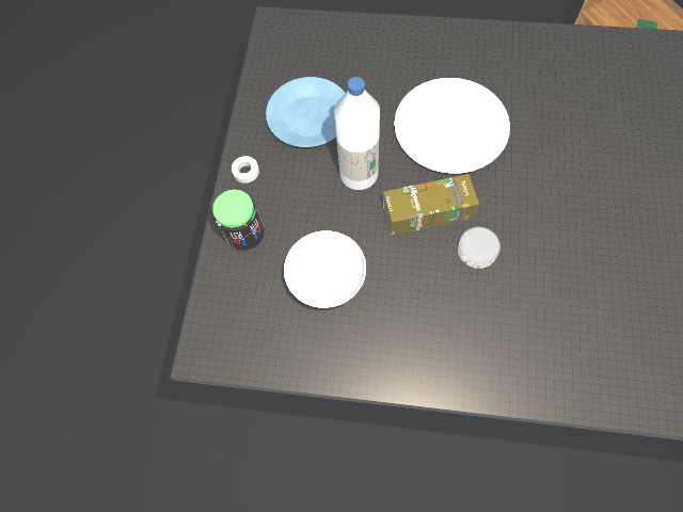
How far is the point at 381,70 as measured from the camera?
1.393 meters

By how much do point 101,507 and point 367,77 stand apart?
1.587 metres

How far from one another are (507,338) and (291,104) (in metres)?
0.745

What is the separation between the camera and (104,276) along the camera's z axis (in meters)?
2.133

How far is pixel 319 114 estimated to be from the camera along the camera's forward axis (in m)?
1.347

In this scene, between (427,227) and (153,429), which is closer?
(427,227)

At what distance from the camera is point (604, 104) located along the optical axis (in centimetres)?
132.6

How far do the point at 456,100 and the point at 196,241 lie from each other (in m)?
1.223

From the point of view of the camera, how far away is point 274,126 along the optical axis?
1322 mm

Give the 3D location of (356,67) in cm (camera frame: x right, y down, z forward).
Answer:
(3.9, -47.4, 140.1)

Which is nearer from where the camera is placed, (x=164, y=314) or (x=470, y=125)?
(x=470, y=125)

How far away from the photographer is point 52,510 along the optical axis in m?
1.826

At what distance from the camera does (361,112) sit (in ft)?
3.384

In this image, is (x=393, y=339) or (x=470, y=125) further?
(x=470, y=125)

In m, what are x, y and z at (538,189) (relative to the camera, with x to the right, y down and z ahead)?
(0.441, -0.149, 1.248)

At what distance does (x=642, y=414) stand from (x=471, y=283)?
0.403 m

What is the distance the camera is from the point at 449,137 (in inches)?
51.41

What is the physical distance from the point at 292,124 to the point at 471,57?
481 millimetres

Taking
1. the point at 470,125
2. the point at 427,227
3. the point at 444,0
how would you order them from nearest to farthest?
1. the point at 427,227
2. the point at 470,125
3. the point at 444,0

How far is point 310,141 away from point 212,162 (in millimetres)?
1103

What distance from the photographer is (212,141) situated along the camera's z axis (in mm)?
2345

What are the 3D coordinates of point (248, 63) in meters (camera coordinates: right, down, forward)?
(-0.238, -0.492, 1.422)

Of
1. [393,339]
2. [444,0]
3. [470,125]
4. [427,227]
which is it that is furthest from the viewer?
[444,0]
